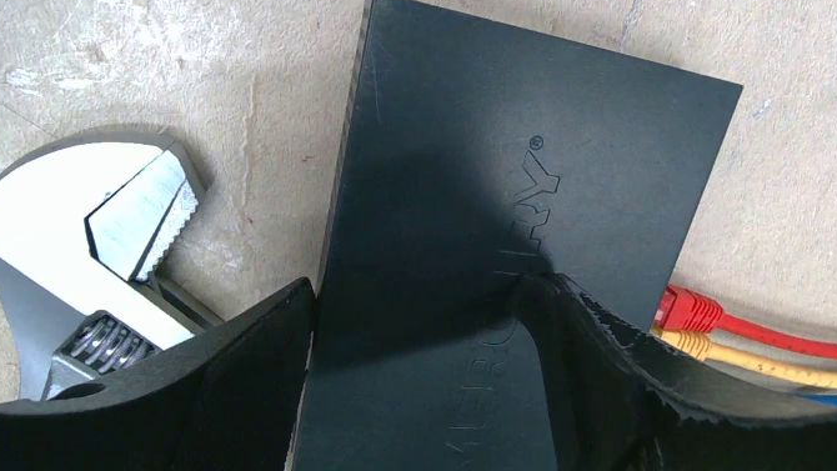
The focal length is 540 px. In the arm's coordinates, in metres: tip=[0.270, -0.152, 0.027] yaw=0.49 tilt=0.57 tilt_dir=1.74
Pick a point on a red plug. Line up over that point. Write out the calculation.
Red plug: pixel (690, 312)
Where the gripper would land: (433, 284)
Error right in the image ≈ 0.087 m
Error up in the image ≈ -0.022 m
Image right, in the arm's axes = (cos(yaw), sin(yaw)) = (cos(0.49), sin(0.49)) = (0.882, 0.471)
Image up, in the arm's axes = (-sin(yaw), cos(yaw)) = (-0.471, 0.882)
Move = error right × image right + error up × image up = 0.087 × (0.882, 0.471) + (-0.022) × (-0.471, 0.882) = (0.087, 0.022) m
New position = tip + move = (0.270, -0.152) + (0.087, 0.022) = (0.357, -0.130) m
Distance to move = √(0.087² + 0.022²) = 0.090 m
Lined up to begin with (within 0.02 m)? 0.090 ≥ 0.02, so no
